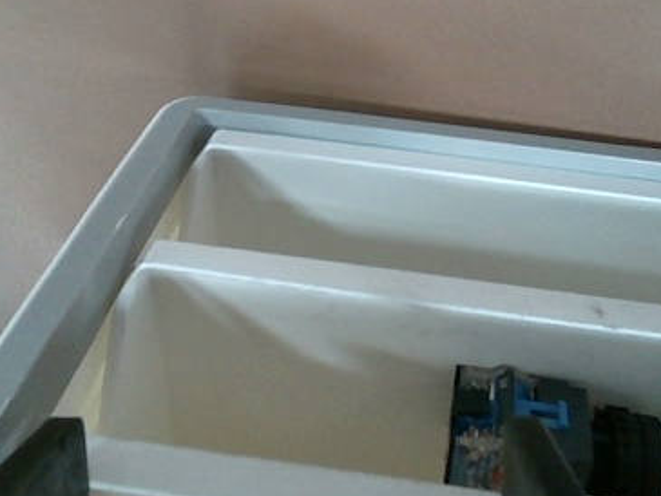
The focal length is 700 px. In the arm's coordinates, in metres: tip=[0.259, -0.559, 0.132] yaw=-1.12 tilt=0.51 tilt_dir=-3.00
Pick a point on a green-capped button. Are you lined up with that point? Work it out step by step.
Green-capped button: pixel (603, 437)
Spot straight below the gripper: (294, 455)
Offset right in the picture ≈ 0.079 m
Offset up in the picture ≈ -0.024 m (measured parallel to the ground, though from here the point appears above the landing spot)
Picture right, in the arm's axes = (cos(yaw), sin(yaw)) = (cos(-1.12), sin(-1.12)) = (0.436, -0.900)
Picture up, in the arm's axes = (-sin(yaw), cos(yaw)) = (0.900, 0.436)
Move = offset right × picture right + offset up × picture up = 0.079 × (0.436, -0.900) + (-0.024) × (0.900, 0.436) = (0.013, -0.082) m
Goal = tip + move = (0.259, -0.559) + (0.013, -0.082) = (0.272, -0.641) m
Distance to move = √(0.013² + (-0.082)²) = 0.083 m
Lined up (within 0.02 m)? 0.083 ≥ 0.02, so no
